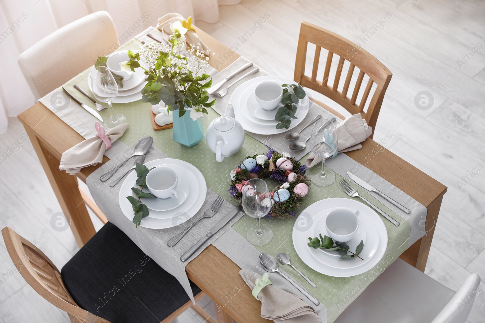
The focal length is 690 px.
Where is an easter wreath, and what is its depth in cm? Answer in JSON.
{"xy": [275, 172], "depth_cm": 201.2}
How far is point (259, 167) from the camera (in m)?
2.027
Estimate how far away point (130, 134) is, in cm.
217.7
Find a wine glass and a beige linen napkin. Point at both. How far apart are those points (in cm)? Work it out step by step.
Wine glass: at (323, 150), depth: about 197.8 cm
Beige linen napkin: at (88, 151), depth: about 209.1 cm
Gap across the image: about 70.1 cm
Depth gap = 209.1 - 197.8 = 11.3 cm
Total distance = sqrt(gap across the image^2 + depth gap^2) = sqrt(70.1^2 + 11.3^2) = 71.0 cm
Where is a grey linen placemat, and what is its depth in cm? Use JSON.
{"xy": [157, 235], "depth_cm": 194.8}
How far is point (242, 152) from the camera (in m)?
2.109
